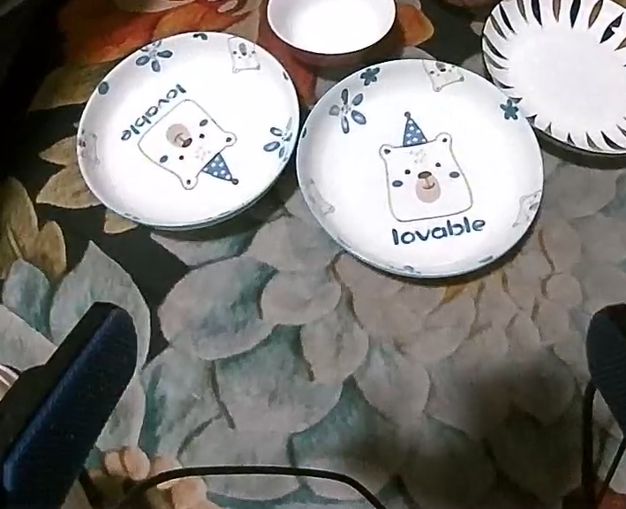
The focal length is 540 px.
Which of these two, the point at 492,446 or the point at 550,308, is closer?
the point at 492,446

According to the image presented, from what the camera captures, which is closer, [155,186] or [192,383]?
[192,383]

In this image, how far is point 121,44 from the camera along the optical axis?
0.492 meters

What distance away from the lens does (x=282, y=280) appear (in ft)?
1.323

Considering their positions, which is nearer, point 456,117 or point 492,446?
point 492,446

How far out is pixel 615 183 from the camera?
0.413 meters

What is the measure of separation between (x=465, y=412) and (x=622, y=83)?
340mm

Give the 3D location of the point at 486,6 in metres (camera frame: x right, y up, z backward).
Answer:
(0.173, 0.245, -0.485)

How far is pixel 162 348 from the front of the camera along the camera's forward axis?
38.9 centimetres

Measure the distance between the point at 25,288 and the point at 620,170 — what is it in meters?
0.515

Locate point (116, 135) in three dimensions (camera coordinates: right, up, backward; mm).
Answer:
(-171, 97, -442)

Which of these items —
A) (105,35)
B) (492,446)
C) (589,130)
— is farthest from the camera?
(105,35)

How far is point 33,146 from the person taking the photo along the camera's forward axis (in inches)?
17.93

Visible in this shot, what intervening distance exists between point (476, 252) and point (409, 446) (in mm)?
148

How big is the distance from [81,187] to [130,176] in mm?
51

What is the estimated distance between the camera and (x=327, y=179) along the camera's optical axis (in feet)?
1.359

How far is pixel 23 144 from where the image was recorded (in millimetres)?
457

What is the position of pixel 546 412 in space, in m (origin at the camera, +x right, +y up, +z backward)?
(0.163, -0.120, -0.357)

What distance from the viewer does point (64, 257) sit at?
418 millimetres

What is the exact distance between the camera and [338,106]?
0.425m

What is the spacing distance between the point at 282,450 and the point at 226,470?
4.2 centimetres

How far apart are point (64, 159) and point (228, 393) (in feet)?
0.828

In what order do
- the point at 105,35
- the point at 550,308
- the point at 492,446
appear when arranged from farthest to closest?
the point at 105,35, the point at 550,308, the point at 492,446
